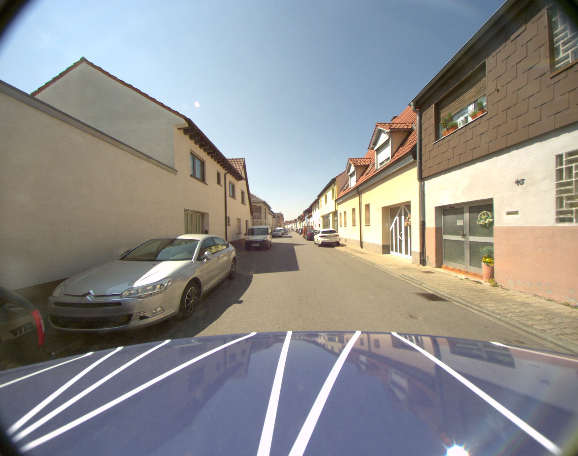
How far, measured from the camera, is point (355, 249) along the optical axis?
14353 mm

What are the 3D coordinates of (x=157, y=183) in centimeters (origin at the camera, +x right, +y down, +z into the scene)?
(-458, -161, 700)

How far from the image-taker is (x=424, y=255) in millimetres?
7243

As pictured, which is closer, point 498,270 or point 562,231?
point 562,231

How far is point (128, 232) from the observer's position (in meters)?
5.73

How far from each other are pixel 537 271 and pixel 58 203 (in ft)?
31.0

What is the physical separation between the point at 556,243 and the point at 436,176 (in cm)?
348

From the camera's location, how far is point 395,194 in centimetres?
901

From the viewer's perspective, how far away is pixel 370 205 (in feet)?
39.2

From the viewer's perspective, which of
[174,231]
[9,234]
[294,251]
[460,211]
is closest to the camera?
[9,234]

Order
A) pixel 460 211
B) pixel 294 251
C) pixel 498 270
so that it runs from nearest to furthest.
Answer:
pixel 498 270
pixel 460 211
pixel 294 251

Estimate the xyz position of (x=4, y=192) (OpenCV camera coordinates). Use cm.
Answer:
(-461, -61, 327)

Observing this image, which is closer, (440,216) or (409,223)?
(440,216)

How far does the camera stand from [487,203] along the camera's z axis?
4.90 metres

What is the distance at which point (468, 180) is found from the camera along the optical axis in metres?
5.42

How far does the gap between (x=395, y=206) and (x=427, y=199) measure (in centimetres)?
199

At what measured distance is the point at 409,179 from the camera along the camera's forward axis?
7.86 metres

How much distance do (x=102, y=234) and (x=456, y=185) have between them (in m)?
9.43

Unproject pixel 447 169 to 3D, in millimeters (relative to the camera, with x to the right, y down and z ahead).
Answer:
(4667, -1789, 6021)

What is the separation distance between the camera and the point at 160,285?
321cm

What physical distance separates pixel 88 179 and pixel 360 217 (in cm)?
1280

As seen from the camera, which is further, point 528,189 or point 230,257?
point 230,257

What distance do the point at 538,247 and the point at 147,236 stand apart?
9670mm
